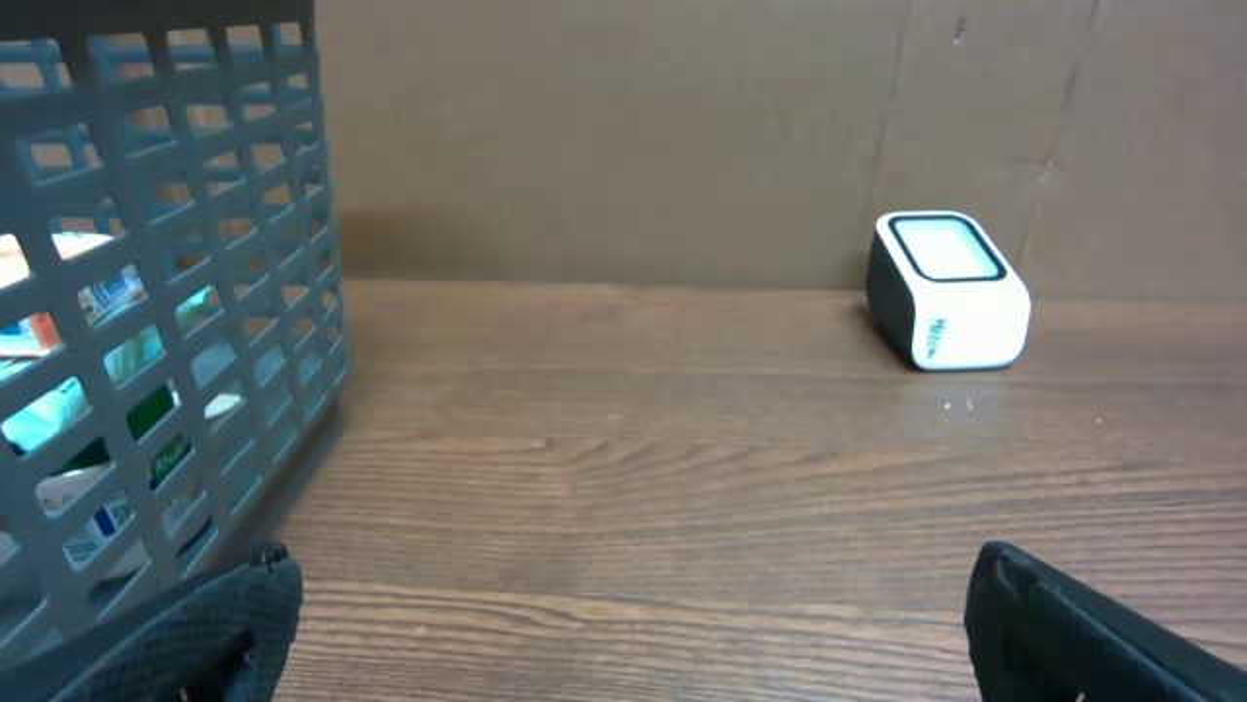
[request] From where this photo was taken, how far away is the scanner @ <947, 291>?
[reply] About 45.5 cm.
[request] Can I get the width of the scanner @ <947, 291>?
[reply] Just about 11.8 cm.
